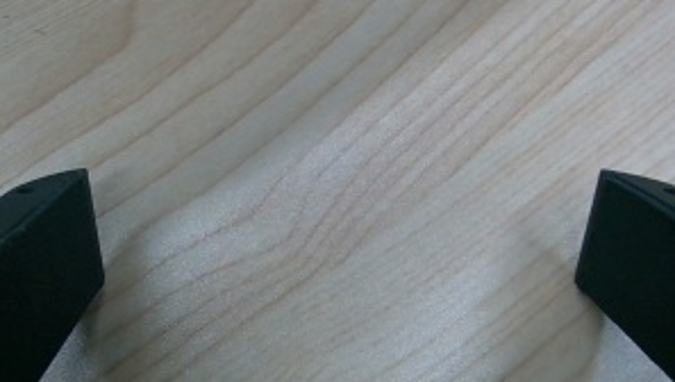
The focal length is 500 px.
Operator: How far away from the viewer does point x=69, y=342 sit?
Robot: That's 122 mm.
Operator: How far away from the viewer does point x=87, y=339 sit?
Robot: That's 123 mm.
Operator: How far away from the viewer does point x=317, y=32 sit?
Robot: That's 169 mm.
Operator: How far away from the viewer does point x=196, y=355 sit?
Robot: That's 124 mm.
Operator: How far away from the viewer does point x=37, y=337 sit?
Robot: That's 74 mm.
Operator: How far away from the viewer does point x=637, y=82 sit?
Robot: That's 169 mm.
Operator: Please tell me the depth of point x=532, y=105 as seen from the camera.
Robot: Maybe 163 mm.
